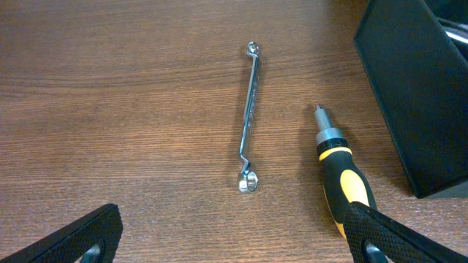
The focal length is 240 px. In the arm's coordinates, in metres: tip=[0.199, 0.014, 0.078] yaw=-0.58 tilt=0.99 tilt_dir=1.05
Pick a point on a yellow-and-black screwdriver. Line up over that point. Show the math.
Yellow-and-black screwdriver: at (346, 188)
Going straight down, the gripper lands at: (243, 241)
Gap right in the image ~ 0.072 m
Gap up in the image ~ 0.029 m
Image right, in the arm's axes = (cos(yaw), sin(yaw)) = (cos(-0.58), sin(-0.58)) = (0.836, -0.548)
Image up, in the arm's axes = (-sin(yaw), cos(yaw)) = (0.548, 0.836)
Move = gap right * image right + gap up * image up = 0.072 * (0.836, -0.548) + 0.029 * (0.548, 0.836) = (0.076, -0.015) m
Goal = tip + move = (0.199, 0.014) + (0.076, -0.015) = (0.275, -0.001) m
Distance to move = sqrt(0.076**2 + (-0.015)**2) = 0.077 m
Lined up before the move (within 0.02 m)? 0.077 >= 0.02, so no
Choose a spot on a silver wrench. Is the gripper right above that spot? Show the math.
Silver wrench: at (247, 180)
Going straight down, the gripper lands at: (243, 241)
Gap right in the image ~ 0.005 m
Gap up in the image ~ 0.046 m
Image right, in the arm's axes = (cos(yaw), sin(yaw)) = (cos(-0.58), sin(-0.58)) = (0.836, -0.548)
Image up, in the arm's axes = (-sin(yaw), cos(yaw)) = (0.548, 0.836)
Move = gap right * image right + gap up * image up = 0.005 * (0.836, -0.548) + 0.046 * (0.548, 0.836) = (0.029, 0.036) m
Goal = tip + move = (0.199, 0.014) + (0.029, 0.036) = (0.228, 0.050) m
Distance to move = sqrt(0.029**2 + 0.036**2) = 0.046 m
Lined up (within 0.02 m)? 0.046 >= 0.02, so no
